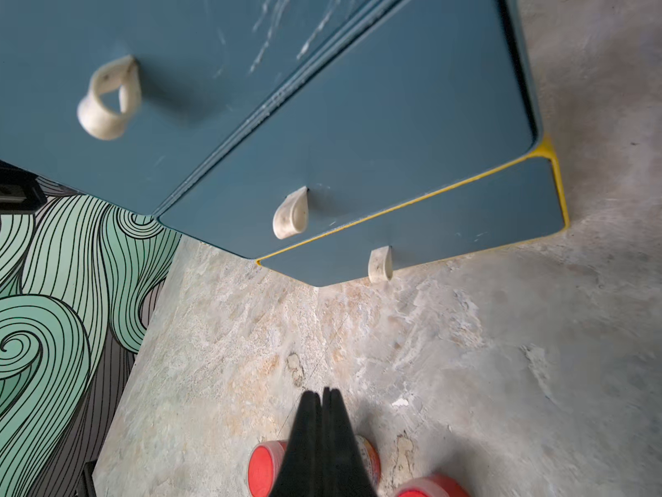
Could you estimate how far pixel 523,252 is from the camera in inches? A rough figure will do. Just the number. 6
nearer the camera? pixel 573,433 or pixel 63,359 pixel 573,433
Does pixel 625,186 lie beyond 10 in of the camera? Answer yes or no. No
